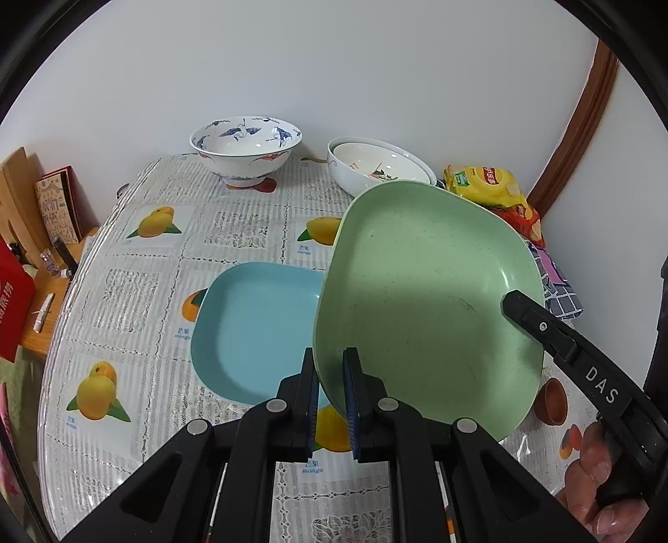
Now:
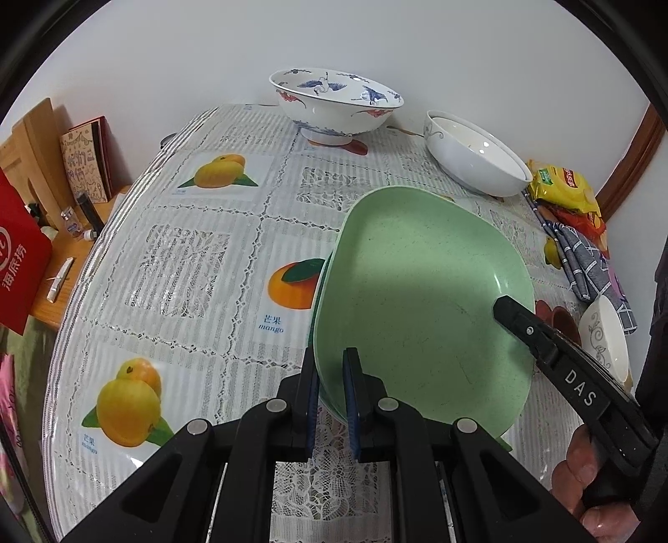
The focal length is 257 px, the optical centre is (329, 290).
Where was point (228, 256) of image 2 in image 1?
[158, 289]
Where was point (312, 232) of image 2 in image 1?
[215, 266]
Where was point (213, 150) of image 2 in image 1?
[153, 203]
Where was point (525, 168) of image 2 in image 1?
[432, 176]
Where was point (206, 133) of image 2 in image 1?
[148, 186]
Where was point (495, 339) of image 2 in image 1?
moved
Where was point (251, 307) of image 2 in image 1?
[170, 323]
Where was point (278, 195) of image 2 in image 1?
[194, 239]
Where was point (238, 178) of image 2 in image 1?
[168, 227]
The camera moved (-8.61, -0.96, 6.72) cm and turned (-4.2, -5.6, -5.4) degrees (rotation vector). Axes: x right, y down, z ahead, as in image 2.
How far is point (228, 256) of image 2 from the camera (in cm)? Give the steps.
Same point in image 1: (158, 289)
Lens distortion: too large to triangulate
Depth by eye ≈ 19.1 cm
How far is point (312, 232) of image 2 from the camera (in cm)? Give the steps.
Same point in image 1: (215, 266)
Lens distortion: too large to triangulate
Depth by eye ≈ 21.7 cm
